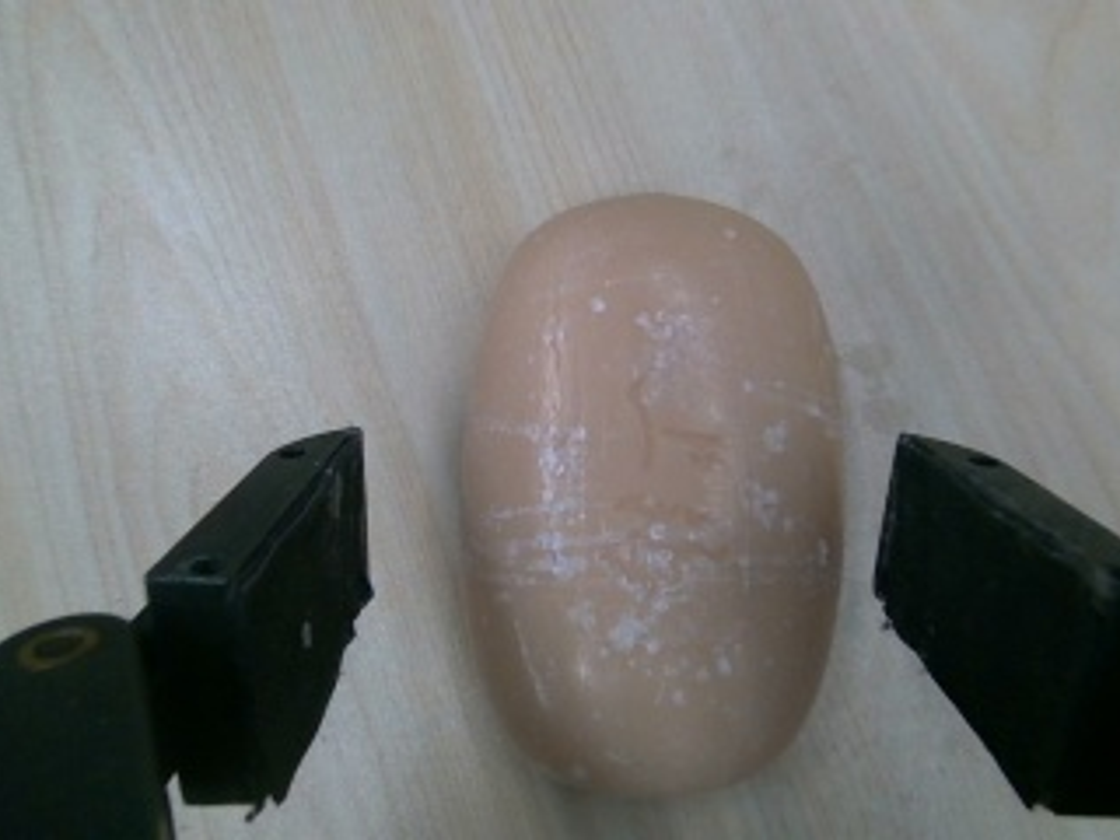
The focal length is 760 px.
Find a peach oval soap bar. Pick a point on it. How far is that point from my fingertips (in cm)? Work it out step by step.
Where the fingertips would meet: at (608, 463), depth: about 11.2 cm
Peach oval soap bar: at (656, 523), depth: about 10.7 cm
Forward = object depth - fingertip depth = 10.7 - 11.2 = -0.5 cm
Right of the fingertips: about 0.6 cm
Down from the fingertips: about 0.8 cm
Straight-line distance = sqrt(forward^2 + right^2 + down^2) = sqrt((-0.5)^2 + 0.6^2 + 0.8^2) = 1.1 cm
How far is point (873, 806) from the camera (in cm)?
13.1
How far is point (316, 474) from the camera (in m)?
0.08
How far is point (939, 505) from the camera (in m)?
0.08
